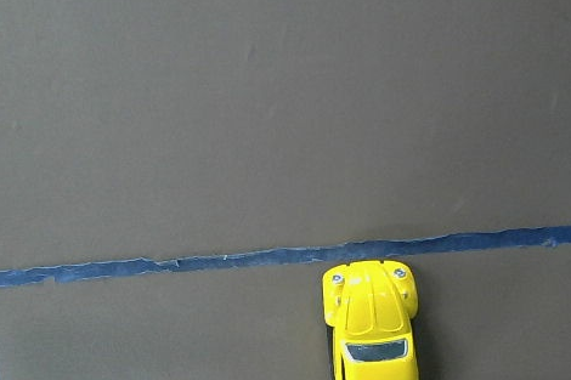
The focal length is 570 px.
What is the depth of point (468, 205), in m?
0.294
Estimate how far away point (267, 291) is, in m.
0.304
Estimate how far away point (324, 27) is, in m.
0.278
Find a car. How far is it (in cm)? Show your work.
Location: (372, 300)
Edges: (331, 360), (415, 355)
Size in pixels = √((415 − 331)² + (360 − 355)²) = 84 px
True size ≈ 4.2 cm
Distance from the camera = focal length × true size / size in pixels = 570 × 4.2 / 84 = 28.5 cm
